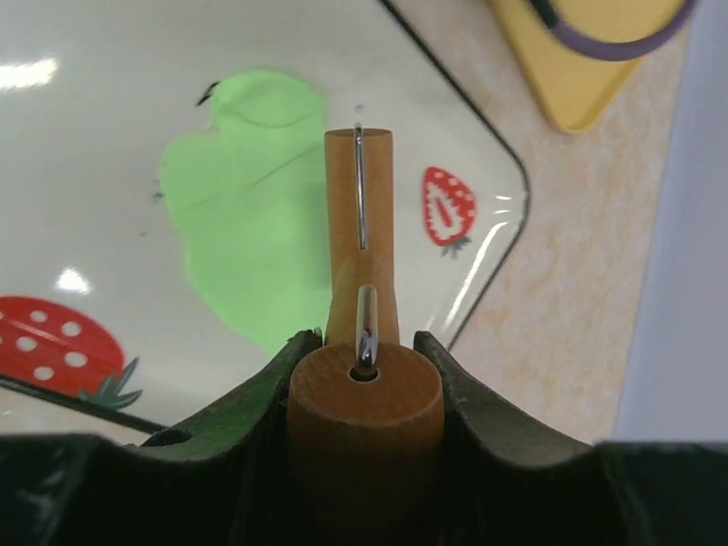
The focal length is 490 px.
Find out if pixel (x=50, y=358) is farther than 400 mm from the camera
no
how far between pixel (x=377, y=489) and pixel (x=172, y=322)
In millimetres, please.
216 mm
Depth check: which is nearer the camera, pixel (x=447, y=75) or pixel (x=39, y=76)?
pixel (x=39, y=76)
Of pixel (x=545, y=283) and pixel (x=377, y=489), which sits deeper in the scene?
pixel (x=545, y=283)
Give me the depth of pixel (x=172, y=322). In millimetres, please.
267 mm
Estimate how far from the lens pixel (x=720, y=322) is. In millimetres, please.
470 mm
